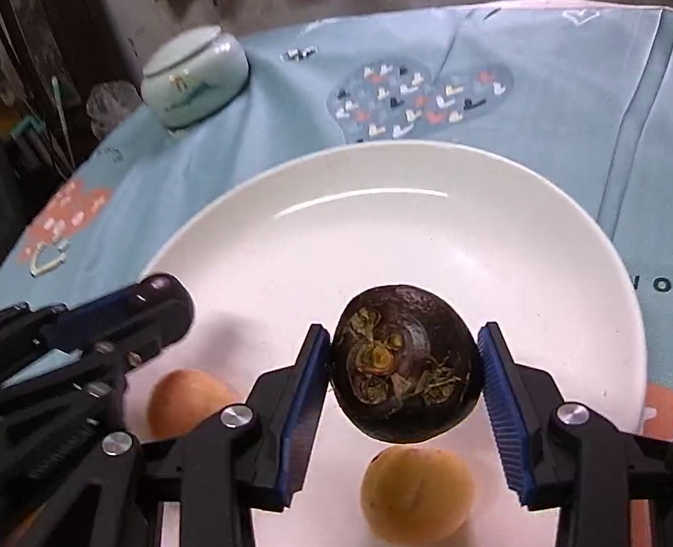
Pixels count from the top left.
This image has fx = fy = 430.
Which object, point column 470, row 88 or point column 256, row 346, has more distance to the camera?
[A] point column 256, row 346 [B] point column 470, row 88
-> B
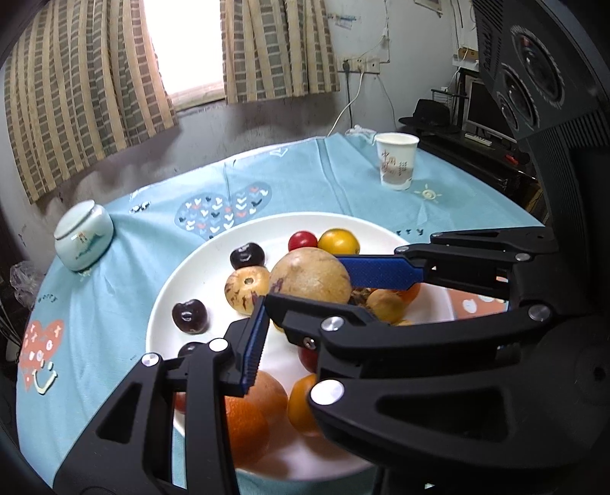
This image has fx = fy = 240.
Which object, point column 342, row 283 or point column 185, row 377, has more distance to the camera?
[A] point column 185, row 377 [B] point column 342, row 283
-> B
